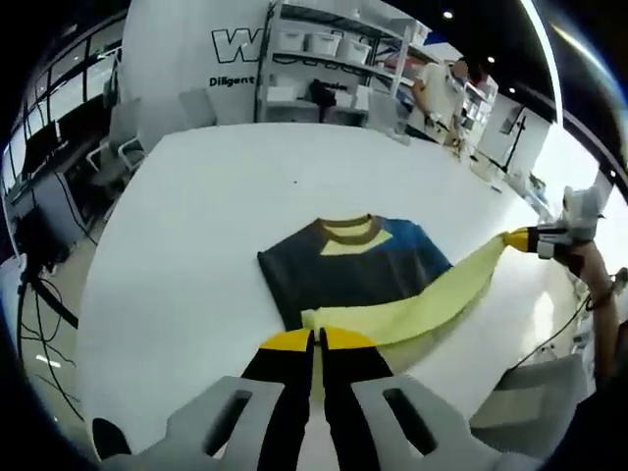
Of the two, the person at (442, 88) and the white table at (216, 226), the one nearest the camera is the white table.
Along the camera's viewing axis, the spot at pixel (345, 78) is 2.25 m out.
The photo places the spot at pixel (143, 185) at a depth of 0.40 m.
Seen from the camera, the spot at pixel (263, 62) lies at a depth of 1.68 m.
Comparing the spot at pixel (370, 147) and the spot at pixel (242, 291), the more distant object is the spot at pixel (370, 147).
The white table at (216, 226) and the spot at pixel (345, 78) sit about 2.90 m from each other.
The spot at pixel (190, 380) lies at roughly 0.16 m from the camera.
